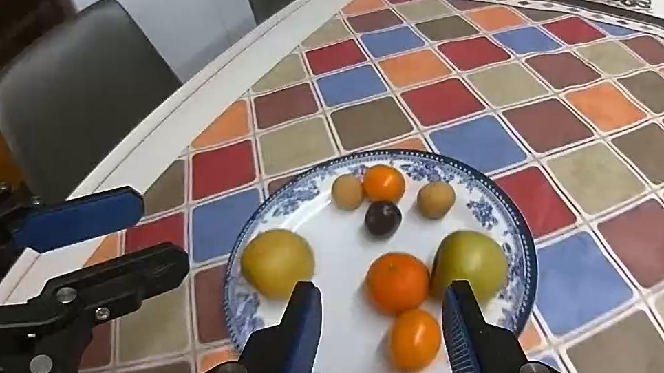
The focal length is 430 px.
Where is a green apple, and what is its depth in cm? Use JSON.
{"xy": [467, 263], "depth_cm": 24.0}
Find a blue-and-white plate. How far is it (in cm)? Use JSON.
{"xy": [506, 215], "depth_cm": 30.0}
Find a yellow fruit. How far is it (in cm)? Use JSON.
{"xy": [276, 261], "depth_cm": 26.3}
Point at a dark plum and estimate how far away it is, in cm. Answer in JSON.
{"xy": [382, 218], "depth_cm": 30.5}
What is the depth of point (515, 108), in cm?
40.3
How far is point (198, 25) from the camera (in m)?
1.053
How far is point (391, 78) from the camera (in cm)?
46.8
